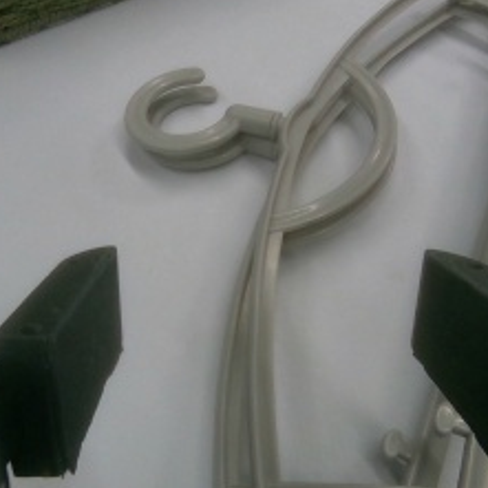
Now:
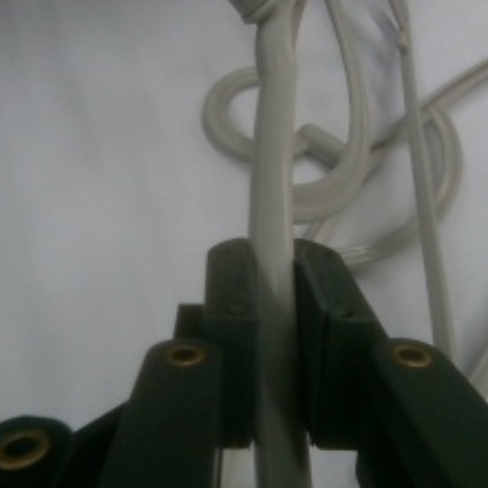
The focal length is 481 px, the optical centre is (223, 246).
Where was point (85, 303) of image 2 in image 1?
hidden
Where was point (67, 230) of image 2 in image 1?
[14, 272]
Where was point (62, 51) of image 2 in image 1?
out of view
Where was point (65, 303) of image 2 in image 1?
hidden
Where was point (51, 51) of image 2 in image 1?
out of view
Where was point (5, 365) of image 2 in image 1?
out of view
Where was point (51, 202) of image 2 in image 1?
out of view
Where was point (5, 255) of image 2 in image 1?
out of view
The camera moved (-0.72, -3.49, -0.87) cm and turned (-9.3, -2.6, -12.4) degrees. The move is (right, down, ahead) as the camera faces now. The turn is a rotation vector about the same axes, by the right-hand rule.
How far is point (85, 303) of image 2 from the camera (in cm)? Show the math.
In image 1: hidden, so can't triangulate
Depth ≈ 21.0 cm
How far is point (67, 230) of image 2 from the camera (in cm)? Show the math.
In image 1: (14, 272)
Lens distortion: small
Without the rotation = (14, 272) rotated by (9.3, 2.6, 12.4) degrees = (45, 152)
Parallax in y = 152 − 230 = -78 px
Pixels from centre = 152 − 246 = -94 px
Depth = (focal length × move down − pixels from centre × move ahead) ÷ parallax = (481 × (-3.49) − (-94) × (-0.87)) ÷ (-78) = (-1678.69 − 81.78) ÷ (-78) = -1760.47 ÷ (-78) = 22.6 cm
